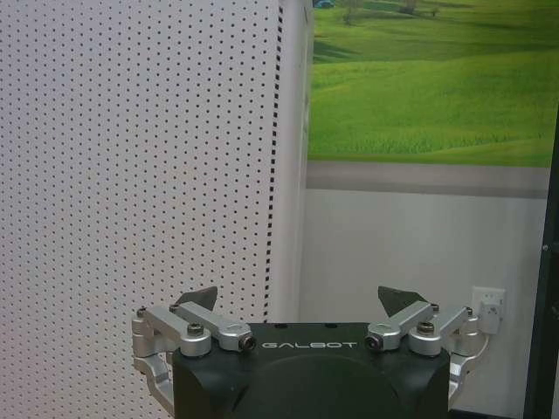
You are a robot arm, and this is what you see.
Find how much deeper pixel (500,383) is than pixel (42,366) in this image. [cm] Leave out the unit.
36.2
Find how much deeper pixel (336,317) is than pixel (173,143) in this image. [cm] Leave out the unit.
49.5
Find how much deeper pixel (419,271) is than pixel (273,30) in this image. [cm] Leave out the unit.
48.9
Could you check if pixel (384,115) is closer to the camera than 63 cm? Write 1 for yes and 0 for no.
0
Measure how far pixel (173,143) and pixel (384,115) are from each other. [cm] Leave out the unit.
65.9
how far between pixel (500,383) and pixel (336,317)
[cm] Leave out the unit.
49.3
